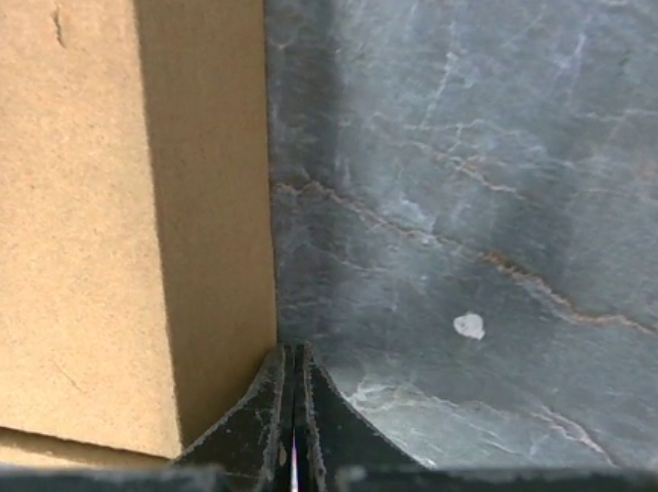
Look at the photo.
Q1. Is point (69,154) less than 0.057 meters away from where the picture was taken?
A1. Nope.

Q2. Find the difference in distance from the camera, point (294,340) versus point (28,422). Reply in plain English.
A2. From the viewpoint, point (294,340) is farther than point (28,422) by approximately 0.039 meters.

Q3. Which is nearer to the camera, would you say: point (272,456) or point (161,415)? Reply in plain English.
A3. Weighing point (272,456) against point (161,415) for camera distance, the nearer is point (272,456).

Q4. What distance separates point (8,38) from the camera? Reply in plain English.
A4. Point (8,38) is at a depth of 0.090 meters.

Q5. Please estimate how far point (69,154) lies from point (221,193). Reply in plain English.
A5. A straight line from point (69,154) to point (221,193) would be 0.029 meters long.

